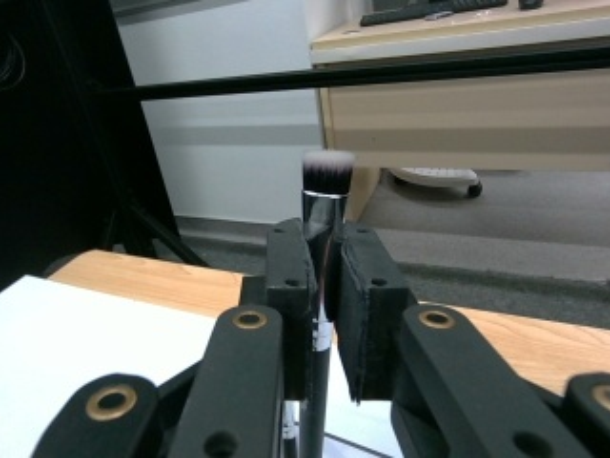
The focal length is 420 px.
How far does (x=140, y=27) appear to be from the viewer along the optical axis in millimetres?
1397

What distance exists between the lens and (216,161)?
1588 millimetres

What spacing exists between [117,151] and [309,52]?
0.754m

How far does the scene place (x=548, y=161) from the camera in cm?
119.5

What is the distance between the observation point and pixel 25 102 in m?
1.255

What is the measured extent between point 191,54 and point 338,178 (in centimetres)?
146.9

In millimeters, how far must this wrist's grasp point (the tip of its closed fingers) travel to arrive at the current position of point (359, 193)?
1634

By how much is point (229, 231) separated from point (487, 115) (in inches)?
40.96

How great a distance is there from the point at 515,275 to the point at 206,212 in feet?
3.842

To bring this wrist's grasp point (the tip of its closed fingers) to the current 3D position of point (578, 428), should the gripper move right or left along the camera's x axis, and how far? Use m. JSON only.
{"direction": "right", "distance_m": 0.034}

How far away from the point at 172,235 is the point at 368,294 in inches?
61.93

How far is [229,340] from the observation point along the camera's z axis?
0.211ft

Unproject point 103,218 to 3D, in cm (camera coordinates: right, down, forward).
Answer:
(-77.4, -4.0, 154.4)

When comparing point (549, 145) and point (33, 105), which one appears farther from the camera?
point (33, 105)

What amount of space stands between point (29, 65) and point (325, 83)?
38.64 inches

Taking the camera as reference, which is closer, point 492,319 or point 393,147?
point 492,319

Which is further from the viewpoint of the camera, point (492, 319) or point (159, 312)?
point (159, 312)

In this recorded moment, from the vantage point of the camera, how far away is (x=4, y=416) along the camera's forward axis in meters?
0.337

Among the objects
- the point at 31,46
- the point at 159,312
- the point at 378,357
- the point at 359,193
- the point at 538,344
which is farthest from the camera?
the point at 359,193

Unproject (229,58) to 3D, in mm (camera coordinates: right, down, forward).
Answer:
(-248, -559, 1342)

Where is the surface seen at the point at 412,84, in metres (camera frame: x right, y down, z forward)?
(0.311, -0.418, 1.221)

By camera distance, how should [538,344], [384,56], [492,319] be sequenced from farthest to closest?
[384,56]
[492,319]
[538,344]

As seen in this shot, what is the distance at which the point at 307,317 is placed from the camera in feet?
0.264

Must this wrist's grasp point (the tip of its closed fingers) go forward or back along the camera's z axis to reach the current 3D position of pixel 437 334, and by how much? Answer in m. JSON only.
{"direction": "back", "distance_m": 0.045}

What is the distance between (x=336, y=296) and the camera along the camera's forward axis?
0.101m

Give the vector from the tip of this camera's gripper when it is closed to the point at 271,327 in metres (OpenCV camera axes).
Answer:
(-0.008, 0.008, -0.044)

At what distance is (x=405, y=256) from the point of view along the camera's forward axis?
4.804 ft
